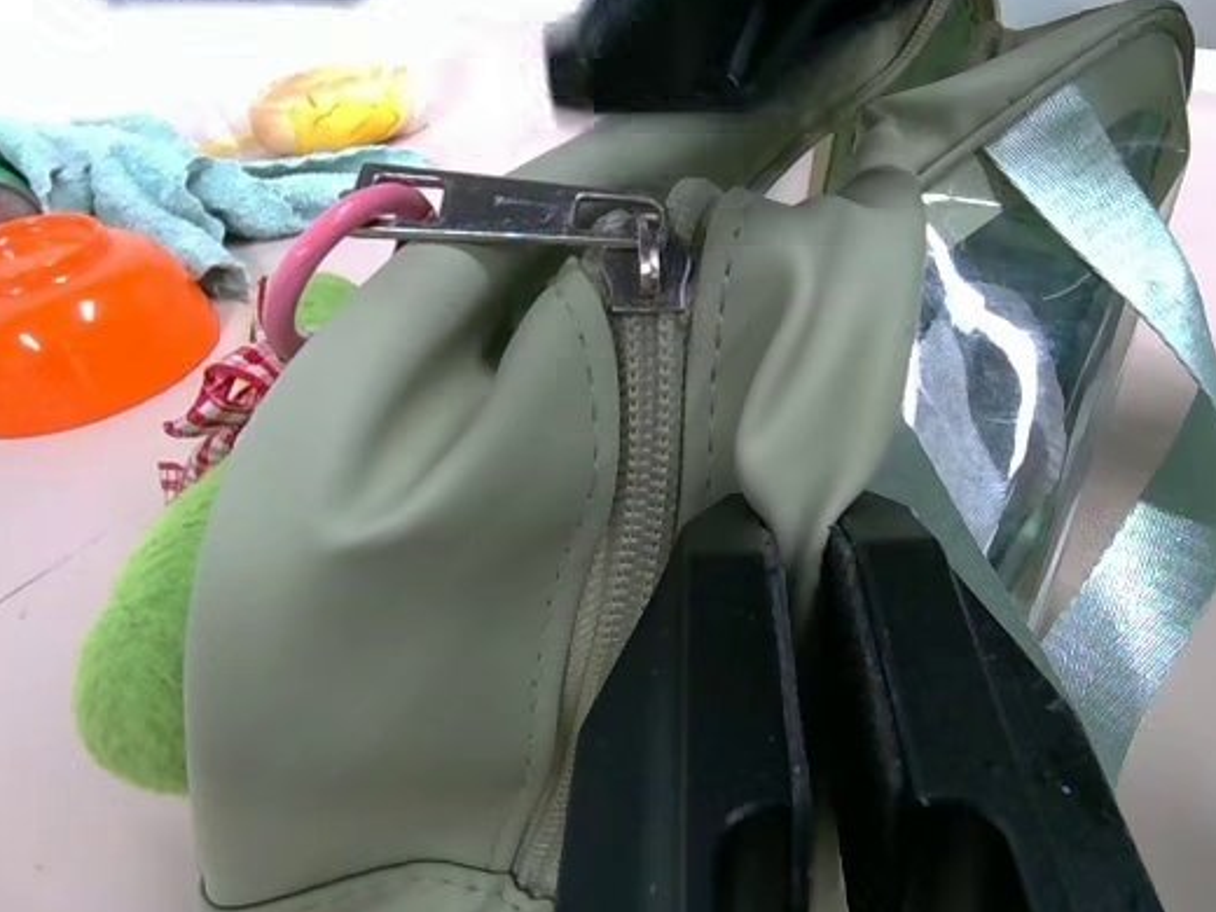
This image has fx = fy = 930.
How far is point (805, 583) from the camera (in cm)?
8.4
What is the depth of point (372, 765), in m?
0.095
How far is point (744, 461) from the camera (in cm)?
8.7
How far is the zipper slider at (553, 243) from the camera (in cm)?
10.0
